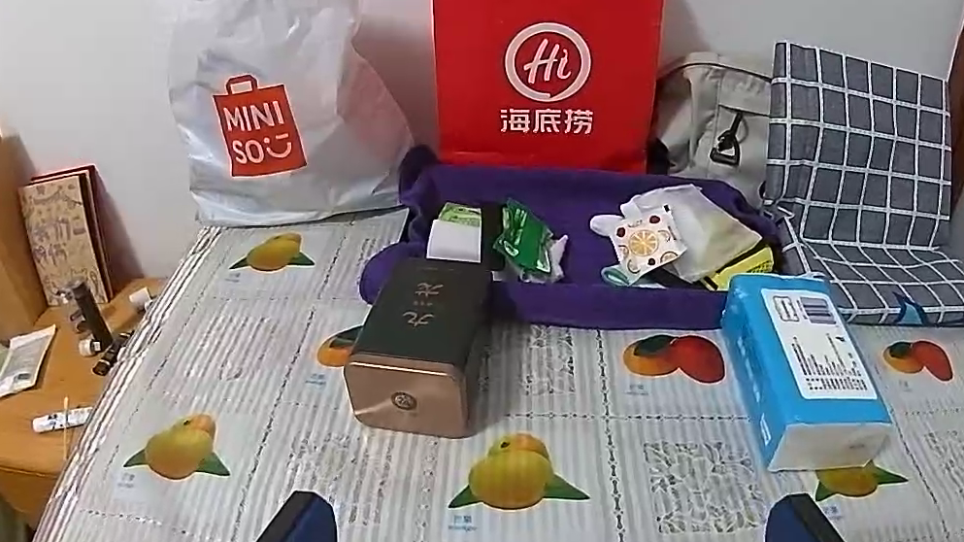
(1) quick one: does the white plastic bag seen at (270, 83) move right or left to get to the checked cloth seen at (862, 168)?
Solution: Right
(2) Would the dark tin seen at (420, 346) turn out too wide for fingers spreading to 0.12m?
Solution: No
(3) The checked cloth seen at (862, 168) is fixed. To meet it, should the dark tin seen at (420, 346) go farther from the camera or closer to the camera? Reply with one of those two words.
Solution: Farther
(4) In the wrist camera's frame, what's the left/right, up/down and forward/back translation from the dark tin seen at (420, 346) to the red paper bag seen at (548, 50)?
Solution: 0.082m to the right, 0.291m up and 0.165m forward
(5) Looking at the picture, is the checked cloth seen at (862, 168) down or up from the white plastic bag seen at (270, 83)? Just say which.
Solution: Down
